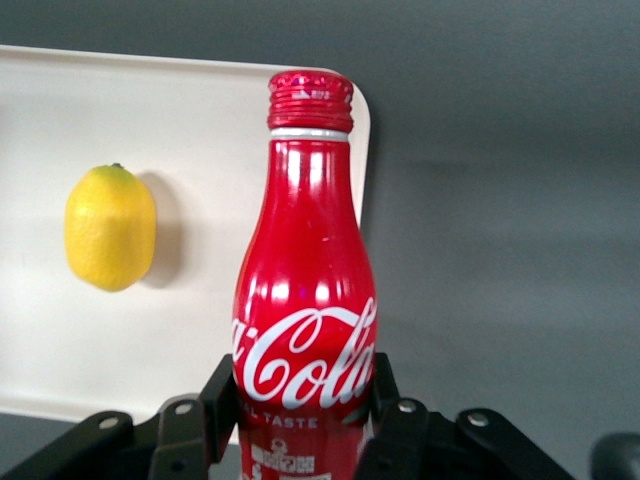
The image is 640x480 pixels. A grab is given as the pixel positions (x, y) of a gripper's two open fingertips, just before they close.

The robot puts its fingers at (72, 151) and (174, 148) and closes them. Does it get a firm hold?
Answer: No

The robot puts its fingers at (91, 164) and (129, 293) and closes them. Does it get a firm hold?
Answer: Yes

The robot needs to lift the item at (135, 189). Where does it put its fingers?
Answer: [[102, 160], [136, 290]]

